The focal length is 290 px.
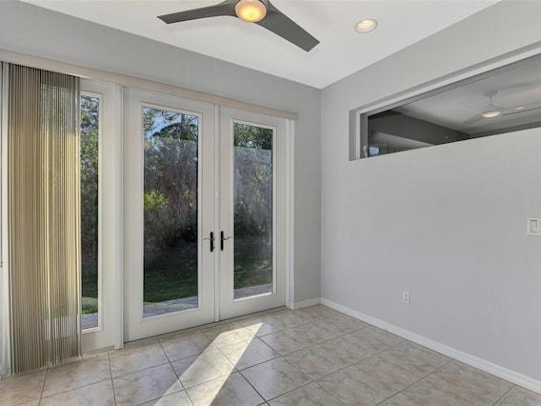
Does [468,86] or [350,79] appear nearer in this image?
[468,86]

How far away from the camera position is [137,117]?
108 inches

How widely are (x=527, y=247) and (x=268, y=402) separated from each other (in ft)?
6.92

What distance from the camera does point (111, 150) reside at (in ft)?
8.51

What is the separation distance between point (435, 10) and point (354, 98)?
1197 millimetres

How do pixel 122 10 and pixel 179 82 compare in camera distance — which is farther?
pixel 179 82

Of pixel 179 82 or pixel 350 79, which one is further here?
pixel 350 79

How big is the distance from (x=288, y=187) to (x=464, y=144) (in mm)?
1875

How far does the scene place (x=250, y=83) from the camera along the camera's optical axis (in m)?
3.33

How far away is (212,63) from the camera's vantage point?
309 centimetres

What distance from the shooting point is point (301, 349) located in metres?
2.64

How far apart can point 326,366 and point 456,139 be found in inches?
86.7

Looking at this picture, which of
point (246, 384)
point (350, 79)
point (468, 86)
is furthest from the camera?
point (350, 79)

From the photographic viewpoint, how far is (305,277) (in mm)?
3757

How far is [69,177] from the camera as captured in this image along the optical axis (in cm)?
234

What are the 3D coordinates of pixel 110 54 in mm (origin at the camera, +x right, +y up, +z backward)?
(-1395, 1295, -2554)

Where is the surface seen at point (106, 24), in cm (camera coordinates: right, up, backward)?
(-141, 154, -251)

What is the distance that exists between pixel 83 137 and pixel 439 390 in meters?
3.38

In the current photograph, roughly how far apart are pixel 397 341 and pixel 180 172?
2.68 meters

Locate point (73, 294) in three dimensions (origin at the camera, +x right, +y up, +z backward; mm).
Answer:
(-1580, -730, -2344)

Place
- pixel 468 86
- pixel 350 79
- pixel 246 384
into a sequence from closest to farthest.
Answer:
pixel 246 384 < pixel 468 86 < pixel 350 79

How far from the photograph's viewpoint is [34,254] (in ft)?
7.23

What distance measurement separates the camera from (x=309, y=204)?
380 centimetres
